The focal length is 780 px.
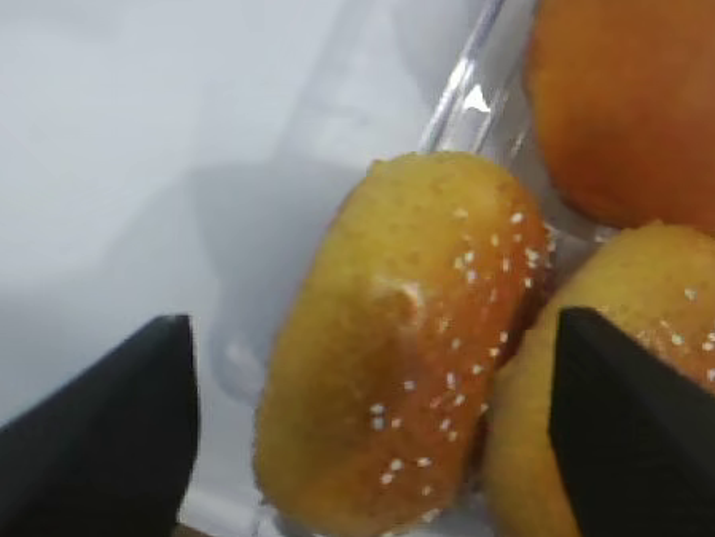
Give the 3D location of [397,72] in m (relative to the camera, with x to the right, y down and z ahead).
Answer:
(0.012, -0.057, 0.225)

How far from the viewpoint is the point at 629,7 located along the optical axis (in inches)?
6.99

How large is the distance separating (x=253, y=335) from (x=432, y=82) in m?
0.090

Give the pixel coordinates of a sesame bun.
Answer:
(398, 343)

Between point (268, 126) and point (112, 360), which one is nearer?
point (112, 360)

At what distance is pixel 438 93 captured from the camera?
0.741ft

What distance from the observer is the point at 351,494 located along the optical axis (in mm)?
163

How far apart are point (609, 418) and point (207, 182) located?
153 mm

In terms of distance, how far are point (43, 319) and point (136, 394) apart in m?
0.144

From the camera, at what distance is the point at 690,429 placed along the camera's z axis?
0.083 m

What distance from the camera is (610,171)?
19.7 cm

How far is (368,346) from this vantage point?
0.153m

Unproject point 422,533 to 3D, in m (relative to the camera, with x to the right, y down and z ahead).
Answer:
(0.019, 0.076, 0.231)

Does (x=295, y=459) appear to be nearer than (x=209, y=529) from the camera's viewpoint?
Yes

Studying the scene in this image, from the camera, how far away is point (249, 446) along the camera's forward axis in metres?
0.228

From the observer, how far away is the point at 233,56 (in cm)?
22.4

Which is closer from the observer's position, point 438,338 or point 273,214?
point 438,338

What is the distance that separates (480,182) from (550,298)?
0.038m
